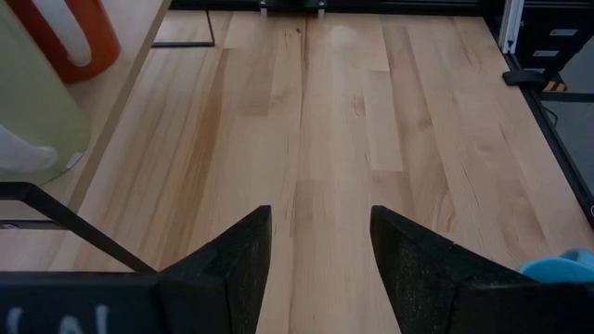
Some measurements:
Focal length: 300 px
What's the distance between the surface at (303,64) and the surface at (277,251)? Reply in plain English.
A string stretched from the surface at (303,64) to the surface at (277,251) would measure 12.1 in.
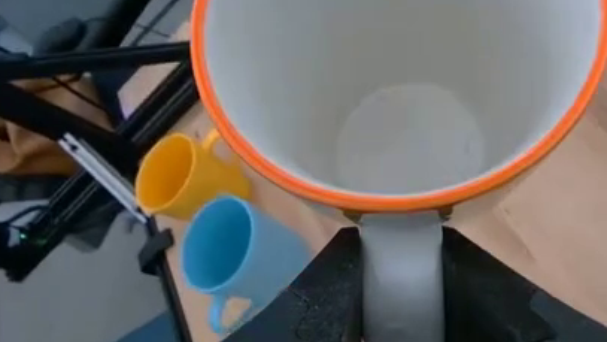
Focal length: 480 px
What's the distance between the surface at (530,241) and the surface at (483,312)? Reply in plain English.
A string stretched from the surface at (530,241) to the surface at (483,312) would measure 13.3 in.
